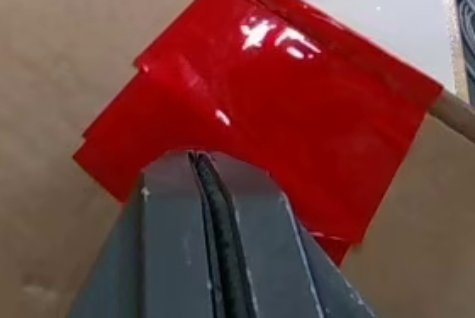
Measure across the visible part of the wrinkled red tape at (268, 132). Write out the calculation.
True size ≈ 4.8 cm
Edges: (140, 58), (380, 198)
Apparent size = √((380 − 140)² + (198 − 58)²) = 278 px
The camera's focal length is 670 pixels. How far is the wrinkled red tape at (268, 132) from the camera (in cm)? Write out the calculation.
Depth = focal length × true size / apparent size = 670 × 4.8 / 278 = 11.6 cm
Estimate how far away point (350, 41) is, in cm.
12.7
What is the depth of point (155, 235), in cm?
6.9
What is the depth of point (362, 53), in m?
0.126
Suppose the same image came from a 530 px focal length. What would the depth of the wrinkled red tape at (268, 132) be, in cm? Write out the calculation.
Depth = focal length × true size / apparent size = 530 × 4.8 / 278 = 9.2 cm
